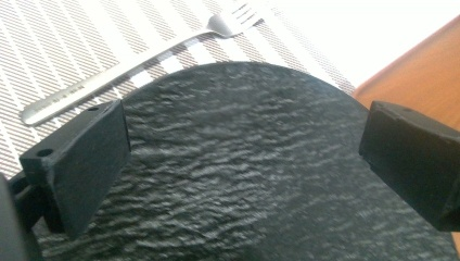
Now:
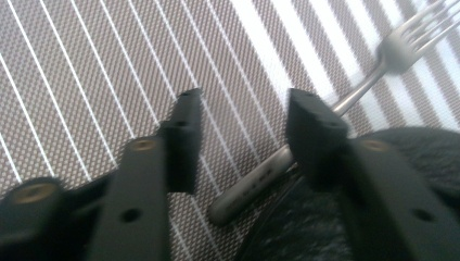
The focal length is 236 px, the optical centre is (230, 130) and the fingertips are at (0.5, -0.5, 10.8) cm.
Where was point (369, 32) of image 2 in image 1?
[200, 9]
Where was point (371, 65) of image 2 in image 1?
[199, 26]
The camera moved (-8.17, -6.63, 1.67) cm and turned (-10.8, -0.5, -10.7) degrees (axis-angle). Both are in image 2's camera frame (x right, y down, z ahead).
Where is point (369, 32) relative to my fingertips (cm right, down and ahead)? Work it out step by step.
Match in image 1: (200, 9)
Lens distortion: small
Without the rotation = (200, 9) rotated by (10.8, 0.5, 10.7) degrees = (229, -58)
Parallax in x = 229 - 369 = -140 px
Pixels from centre = 229 - 230 = -1 px
Depth = (focal length × move right - pixels from centre × move ahead) / parallax = (236 × (-8.17) - (-1) × 1.67) / (-140) = (-1928.12 - (-1.67)) / (-140) = -1926.45 / (-140) = 13.8 cm
Right of the camera = (x - centre x) × depth / focal length = (369 - 230) × 13.8 / 236 = 8.1 cm
Down from the camera = (y - centre y) × depth / focal length = (32 - 130) × 13.8 / 236 = -5.7 cm
From the fingertips = (right, down, depth) - fingertips = (8.1, -5.7, 13.8) - (0.5, -0.5, 10.8) = (7.6, -5.2, 3.0) cm
Would the fingertips close on that exact spot? no
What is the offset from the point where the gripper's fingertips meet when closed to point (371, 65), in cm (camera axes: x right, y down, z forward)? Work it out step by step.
Match in image 1: (199, 26)
Lens distortion: small
Without the rotation = (199, 26) rotated by (10.8, 0.5, 10.7) degrees = (224, -37)
Parallax in x = 224 - 371 = -147 px
Pixels from centre = 224 - 230 = -6 px
Depth = (focal length × move right - pixels from centre × move ahead) / parallax = (236 × (-8.17) - (-6) × 1.67) / (-147) = (-1928.12 - (-10.02)) / (-147) = -1918.1 / (-147) = 13.0 cm
Right of the camera = (x - centre x) × depth / focal length = (371 - 230) × 13.0 / 236 = 7.8 cm
Down from the camera = (y - centre y) × depth / focal length = (65 - 130) × 13.0 / 236 = -3.6 cm
From the fingertips = (right, down, depth) - fingertips = (7.8, -3.6, 13.0) - (0.5, -0.5, 10.8) = (7.3, -3.1, 2.2) cm
Would the fingertips close on that exact spot? no
